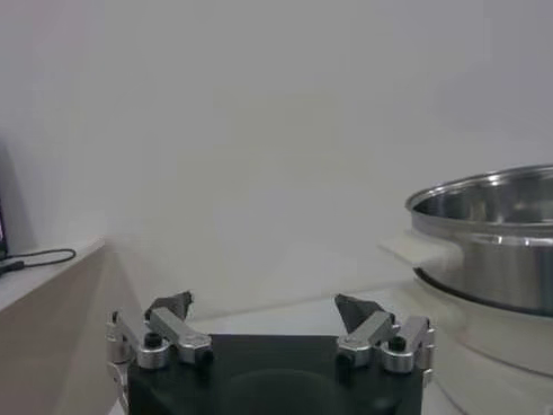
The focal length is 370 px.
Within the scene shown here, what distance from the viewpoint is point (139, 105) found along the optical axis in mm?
685

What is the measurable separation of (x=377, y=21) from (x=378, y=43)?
0.037 meters

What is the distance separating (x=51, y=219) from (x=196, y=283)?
0.319 meters

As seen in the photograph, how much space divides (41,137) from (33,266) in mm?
287

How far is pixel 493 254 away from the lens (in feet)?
1.056

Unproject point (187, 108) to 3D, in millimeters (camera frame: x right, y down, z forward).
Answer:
(-169, -185, 689)

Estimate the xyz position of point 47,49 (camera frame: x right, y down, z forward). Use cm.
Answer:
(-43.1, -29.8, 66.4)

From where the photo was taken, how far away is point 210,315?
0.743 m

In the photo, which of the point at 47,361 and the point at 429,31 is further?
the point at 47,361

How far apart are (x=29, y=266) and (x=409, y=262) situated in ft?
1.745

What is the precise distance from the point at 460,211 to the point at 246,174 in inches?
14.47

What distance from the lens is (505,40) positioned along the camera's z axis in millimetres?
674

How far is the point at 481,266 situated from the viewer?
1.090 ft

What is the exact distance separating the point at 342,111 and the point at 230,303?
433 mm

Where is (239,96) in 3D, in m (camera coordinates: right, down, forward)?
(-0.070, -0.206, 0.688)

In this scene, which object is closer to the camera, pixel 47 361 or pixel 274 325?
pixel 274 325

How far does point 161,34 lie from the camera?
66.9 centimetres

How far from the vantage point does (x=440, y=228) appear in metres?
0.367

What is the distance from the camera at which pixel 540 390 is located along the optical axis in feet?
1.089

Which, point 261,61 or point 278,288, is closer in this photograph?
point 261,61

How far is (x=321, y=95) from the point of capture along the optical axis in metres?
0.691
